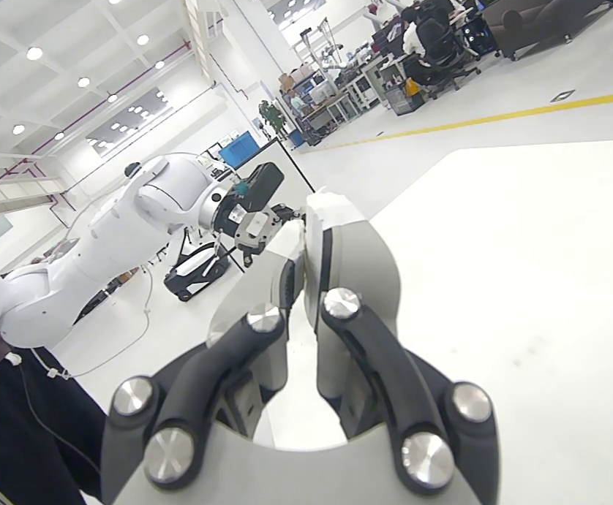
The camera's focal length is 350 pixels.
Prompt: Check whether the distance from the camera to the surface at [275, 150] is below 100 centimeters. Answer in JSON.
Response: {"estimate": false}

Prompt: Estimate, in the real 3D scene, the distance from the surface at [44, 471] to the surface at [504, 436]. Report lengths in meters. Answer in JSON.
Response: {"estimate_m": 1.017}

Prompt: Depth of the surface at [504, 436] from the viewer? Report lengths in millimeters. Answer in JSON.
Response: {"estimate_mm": 282}

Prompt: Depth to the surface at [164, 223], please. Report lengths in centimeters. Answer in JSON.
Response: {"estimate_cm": 56.2}

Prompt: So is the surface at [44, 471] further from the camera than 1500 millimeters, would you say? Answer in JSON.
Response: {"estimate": false}

